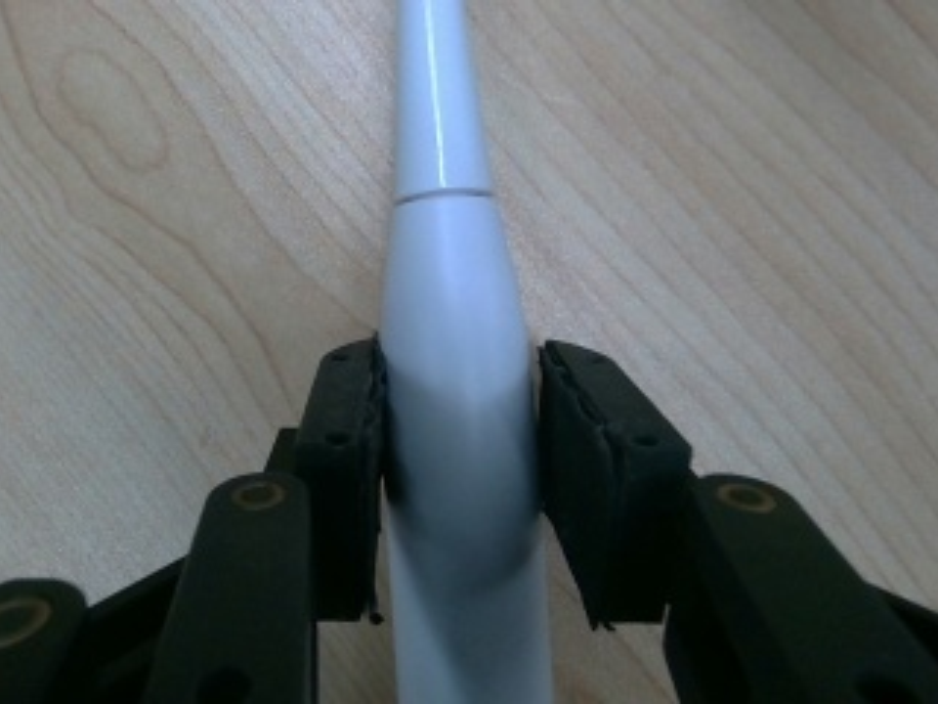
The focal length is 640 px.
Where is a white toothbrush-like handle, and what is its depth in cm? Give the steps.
Position in the image: (452, 394)
Opposite edges: (384, 357), (527, 348)
Size in the image = sqrt((527 - 384)^2 + (357 - 348)^2) = 143 px
Physical size: about 2.0 cm
Depth = focal length * physical size / size in the image = 640 * 2.0 / 143 = 9.0 cm
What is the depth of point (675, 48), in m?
0.110
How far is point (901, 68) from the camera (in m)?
0.111
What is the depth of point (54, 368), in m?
0.112
